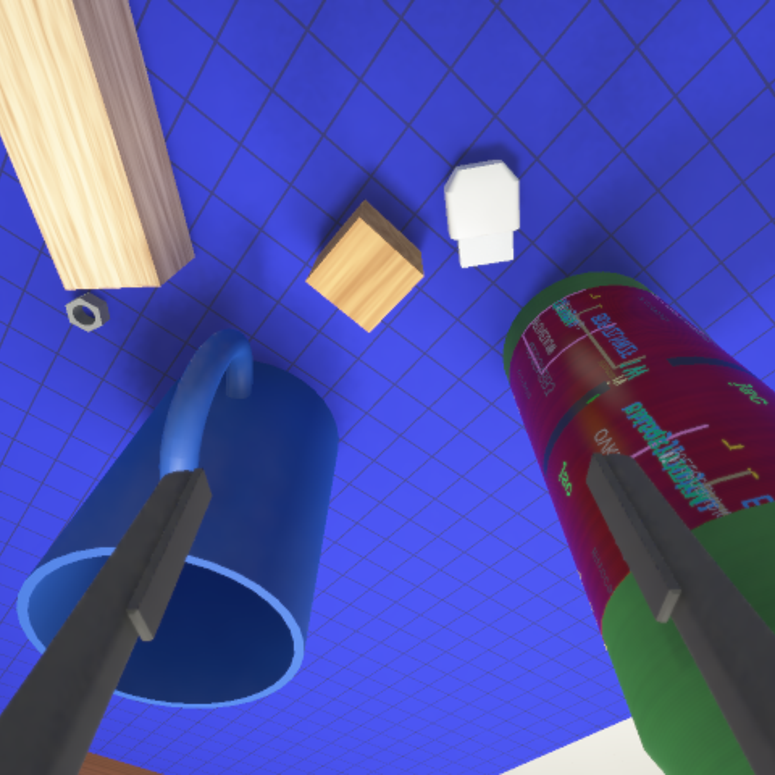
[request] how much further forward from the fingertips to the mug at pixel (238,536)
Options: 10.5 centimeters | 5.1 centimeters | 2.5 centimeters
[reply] 2.5 centimeters
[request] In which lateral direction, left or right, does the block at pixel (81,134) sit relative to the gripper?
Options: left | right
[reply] left
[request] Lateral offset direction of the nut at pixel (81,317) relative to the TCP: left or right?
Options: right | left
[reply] left
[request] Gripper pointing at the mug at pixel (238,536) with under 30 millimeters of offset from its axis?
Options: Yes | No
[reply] No
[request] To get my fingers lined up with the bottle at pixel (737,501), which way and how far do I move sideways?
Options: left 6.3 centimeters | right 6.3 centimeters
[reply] right 6.3 centimeters
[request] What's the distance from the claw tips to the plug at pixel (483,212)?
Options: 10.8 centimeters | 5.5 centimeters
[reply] 10.8 centimeters
